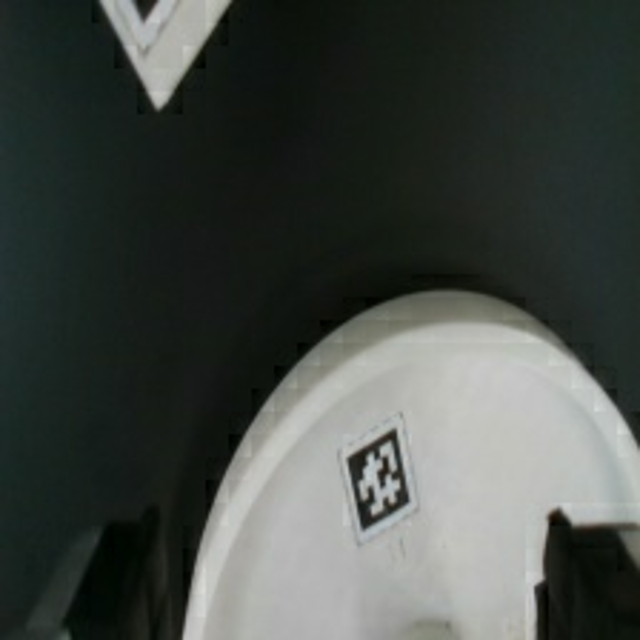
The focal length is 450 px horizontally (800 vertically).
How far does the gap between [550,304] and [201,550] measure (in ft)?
0.462

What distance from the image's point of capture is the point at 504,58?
15.3 centimetres

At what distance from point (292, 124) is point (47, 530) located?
0.412 feet

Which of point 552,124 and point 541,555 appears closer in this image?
point 552,124

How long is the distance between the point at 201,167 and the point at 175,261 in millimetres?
21

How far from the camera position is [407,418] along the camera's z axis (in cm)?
17.0

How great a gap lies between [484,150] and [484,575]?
9.8 cm

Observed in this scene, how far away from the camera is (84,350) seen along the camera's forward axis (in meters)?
0.158

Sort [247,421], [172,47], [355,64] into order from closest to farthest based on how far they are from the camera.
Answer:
[172,47] → [355,64] → [247,421]

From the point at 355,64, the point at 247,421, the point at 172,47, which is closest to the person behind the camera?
the point at 172,47

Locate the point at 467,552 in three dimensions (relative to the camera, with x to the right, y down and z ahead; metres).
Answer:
(0.058, 0.055, 0.185)

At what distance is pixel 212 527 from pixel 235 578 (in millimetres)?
19

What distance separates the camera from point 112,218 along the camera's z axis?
0.151 metres

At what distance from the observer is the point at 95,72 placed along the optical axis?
0.142 metres

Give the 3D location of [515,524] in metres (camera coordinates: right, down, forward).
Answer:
(0.078, 0.048, 0.184)

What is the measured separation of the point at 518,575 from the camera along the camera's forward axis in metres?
0.189

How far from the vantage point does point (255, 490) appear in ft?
0.515

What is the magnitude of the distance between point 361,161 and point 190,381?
2.99 inches

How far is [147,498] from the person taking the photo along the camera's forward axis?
0.172m

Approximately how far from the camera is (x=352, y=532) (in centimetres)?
17.8

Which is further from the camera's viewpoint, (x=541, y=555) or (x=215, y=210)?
(x=541, y=555)

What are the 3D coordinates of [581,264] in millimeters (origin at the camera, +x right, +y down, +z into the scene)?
(96, -11, 170)
